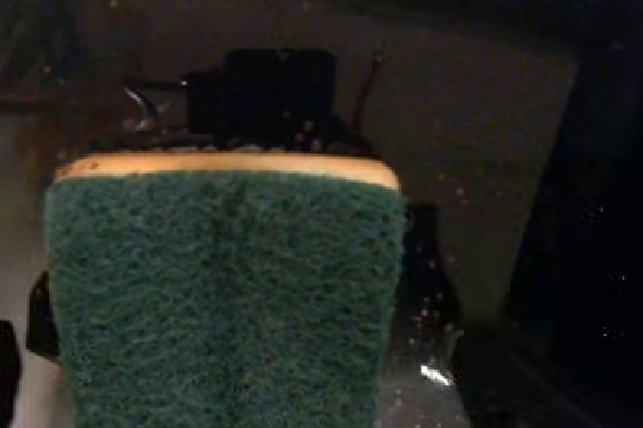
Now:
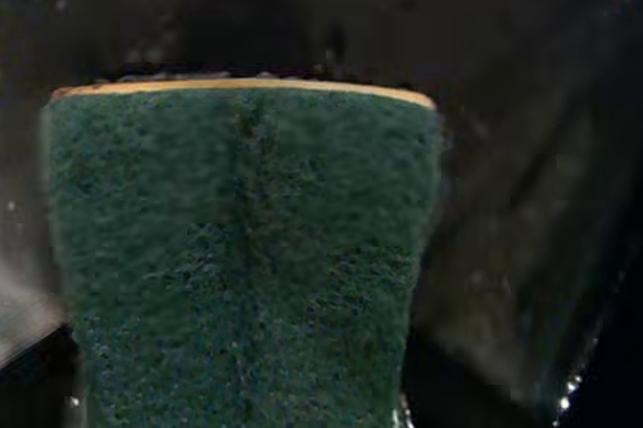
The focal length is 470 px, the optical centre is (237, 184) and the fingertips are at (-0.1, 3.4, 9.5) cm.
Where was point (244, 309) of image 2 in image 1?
[228, 371]
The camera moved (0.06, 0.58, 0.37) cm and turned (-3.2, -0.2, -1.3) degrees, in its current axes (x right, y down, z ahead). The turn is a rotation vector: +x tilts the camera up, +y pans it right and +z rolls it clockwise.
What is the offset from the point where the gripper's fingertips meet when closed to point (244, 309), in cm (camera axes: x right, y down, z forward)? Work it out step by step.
In image 1: (228, 371)
Lens distortion: small
With the camera's turn undone = (228, 371) rotated by (3.2, 0.2, 1.3) degrees = (226, 341)
Parallax in y = 341 - 309 = 32 px
Pixels from centre = 341 - 184 = 157 px
Depth = (focal length * move down - pixels from centre * move ahead) / parallax = (470 * 0.58 - 157 * 0.37) / 32 = (272.6 - 58.09) / 32 = 214.51 / 32 = 6.7 cm
Right of the camera = (x - centre x) * depth / focal length = (244 - 237) * 6.7 / 470 = 0.1 cm
Down from the camera = (y - centre y) * depth / focal length = (309 - 184) * 6.7 / 470 = 1.8 cm
From the fingertips = (right, down, depth) - fingertips = (0.1, 1.8, 6.7) - (-0.1, 3.4, 9.5) = (0.2, -1.6, -2.8) cm
Is that point where the fingertips would close? no
